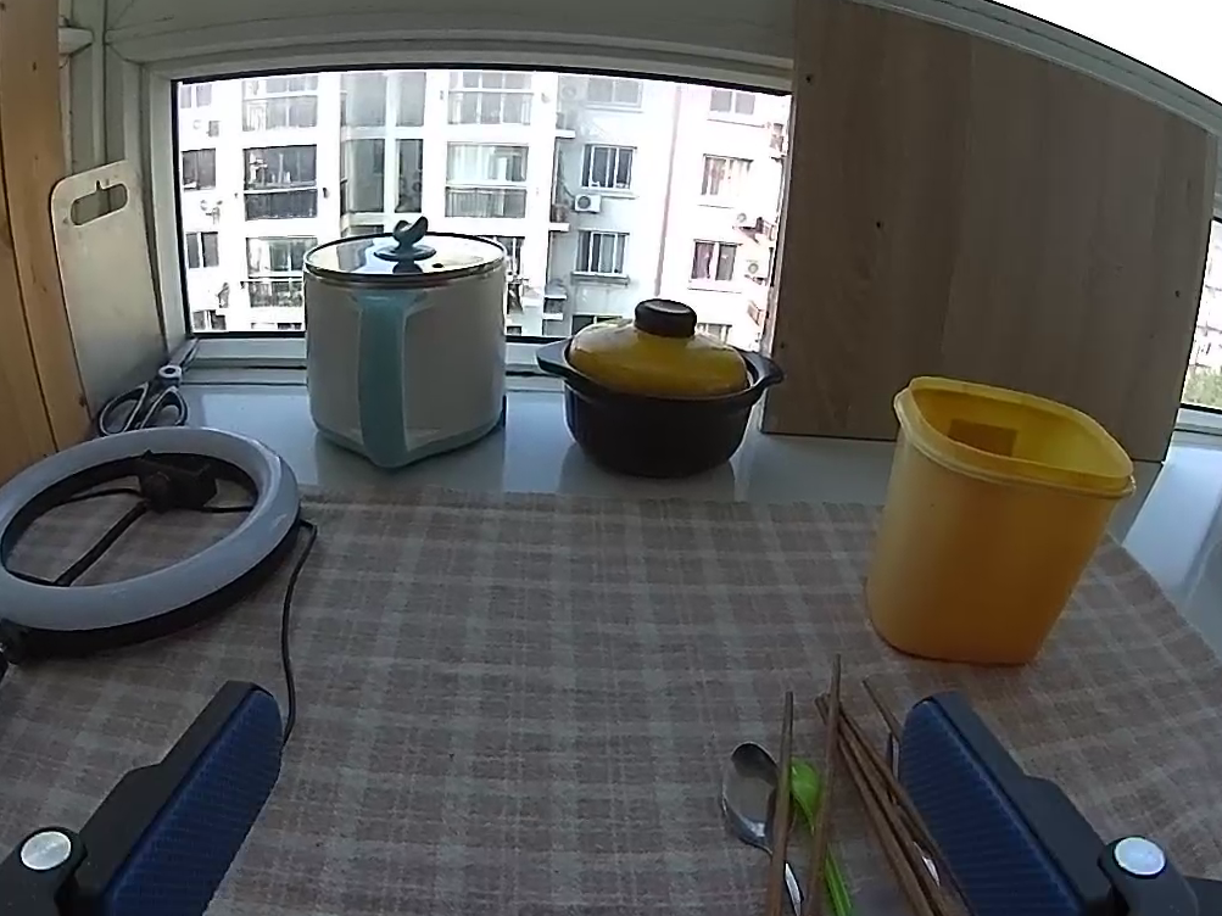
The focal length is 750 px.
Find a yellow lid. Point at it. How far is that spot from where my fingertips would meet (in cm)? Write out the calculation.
Where the fingertips would meet: at (582, 676), depth: about 13.1 cm
Yellow lid: at (651, 351), depth: about 57.0 cm
Ahead = object depth - fingertip depth = 57.0 - 13.1 = 43.9 cm
Right of the fingertips: about 5.2 cm
Down from the fingertips: about -13.4 cm
Total distance = sqrt(ahead^2 + right^2 + down^2) = sqrt(43.9^2 + 5.2^2 + (-13.4)^2) = 46.2 cm
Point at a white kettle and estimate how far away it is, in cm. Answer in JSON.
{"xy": [400, 313], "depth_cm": 50.2}
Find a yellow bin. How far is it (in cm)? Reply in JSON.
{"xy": [1003, 495], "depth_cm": 34.6}
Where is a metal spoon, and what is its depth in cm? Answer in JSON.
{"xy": [738, 786], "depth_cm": 33.3}
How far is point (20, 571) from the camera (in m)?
0.404
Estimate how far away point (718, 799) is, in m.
0.325
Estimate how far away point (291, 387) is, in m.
0.701
